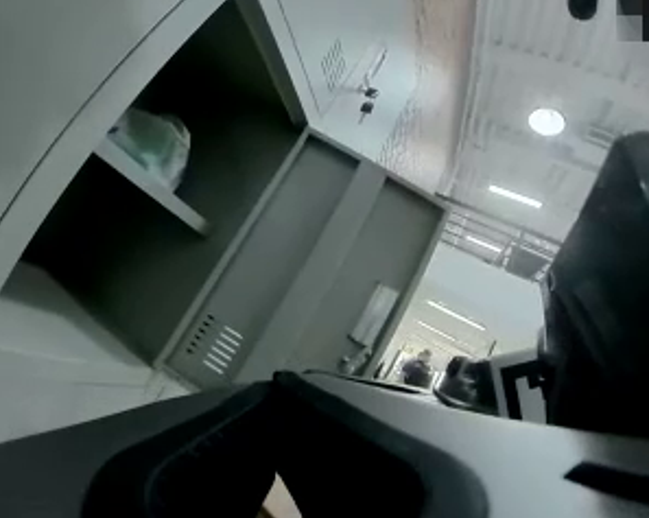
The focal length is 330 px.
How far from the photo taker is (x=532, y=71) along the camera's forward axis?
12.088 ft

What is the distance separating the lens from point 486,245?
16.968 feet

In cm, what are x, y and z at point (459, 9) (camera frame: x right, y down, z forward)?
(136.3, -227.9, 254.6)

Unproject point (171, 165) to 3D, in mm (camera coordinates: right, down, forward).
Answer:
(-199, -122, 389)

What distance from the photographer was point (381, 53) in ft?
1.966

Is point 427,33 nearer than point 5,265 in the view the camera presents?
No

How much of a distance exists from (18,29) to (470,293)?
5.119 meters

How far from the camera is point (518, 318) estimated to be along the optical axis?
441.6cm

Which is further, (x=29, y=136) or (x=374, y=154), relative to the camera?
(x=374, y=154)

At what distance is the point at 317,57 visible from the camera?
1.389ft

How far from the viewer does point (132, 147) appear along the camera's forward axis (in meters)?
0.361

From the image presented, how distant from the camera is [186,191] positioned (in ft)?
1.610

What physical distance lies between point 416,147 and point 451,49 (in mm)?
1063

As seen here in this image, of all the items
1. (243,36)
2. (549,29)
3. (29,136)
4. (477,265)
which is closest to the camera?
(29,136)

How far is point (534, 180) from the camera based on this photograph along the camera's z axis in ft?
17.096

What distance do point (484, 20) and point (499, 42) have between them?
1.766 feet

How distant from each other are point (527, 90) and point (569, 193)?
2.036 m

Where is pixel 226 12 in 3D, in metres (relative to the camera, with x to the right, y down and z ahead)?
(-0.105, -0.283, 0.304)

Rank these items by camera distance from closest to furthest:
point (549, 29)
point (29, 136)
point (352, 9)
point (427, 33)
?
point (29, 136) < point (352, 9) < point (427, 33) < point (549, 29)

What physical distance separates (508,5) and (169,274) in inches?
187.01

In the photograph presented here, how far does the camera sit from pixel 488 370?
0.668 feet

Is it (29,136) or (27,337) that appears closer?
(29,136)

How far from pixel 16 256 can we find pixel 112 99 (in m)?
0.148
